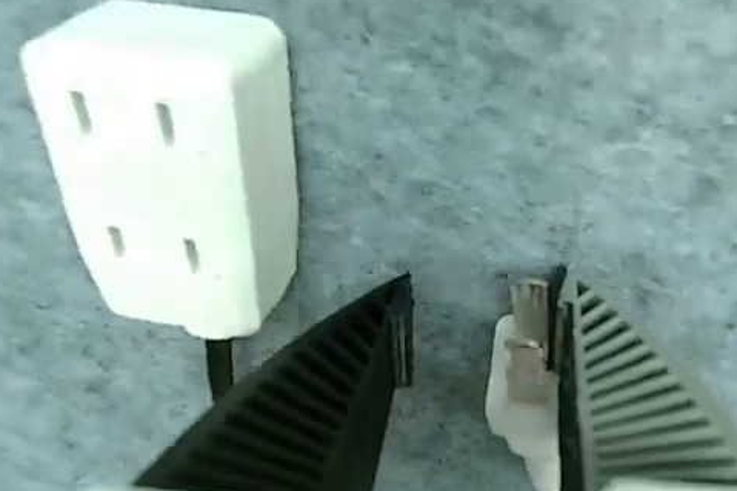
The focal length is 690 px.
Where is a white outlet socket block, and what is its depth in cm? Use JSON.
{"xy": [163, 106], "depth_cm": 9.1}
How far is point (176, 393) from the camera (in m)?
0.154
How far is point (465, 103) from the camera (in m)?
0.105
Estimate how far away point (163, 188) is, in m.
0.098
